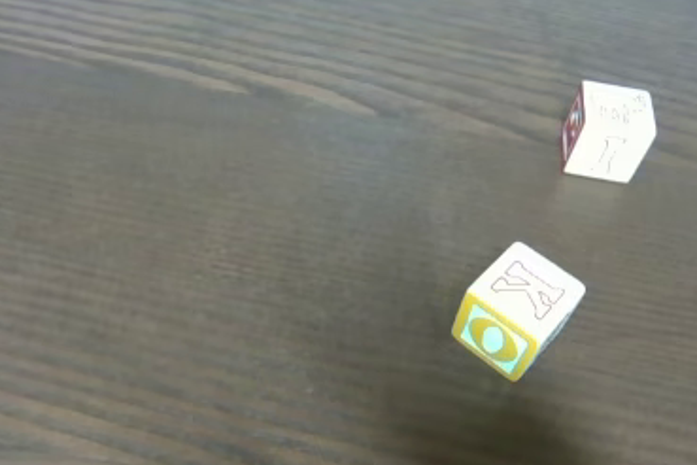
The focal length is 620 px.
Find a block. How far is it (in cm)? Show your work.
Pixel: (522, 297)
Edge pixels: (478, 356), (551, 262)
Size in the image = √((551 − 478)² + (356 − 262)²) = 119 px
True size ≈ 4.1 cm
Distance from the camera = focal length × true size / size in the image = 620 × 4.1 / 119 = 21.4 cm
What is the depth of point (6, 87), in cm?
27.6
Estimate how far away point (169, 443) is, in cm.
19.5
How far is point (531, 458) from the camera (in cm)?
20.4
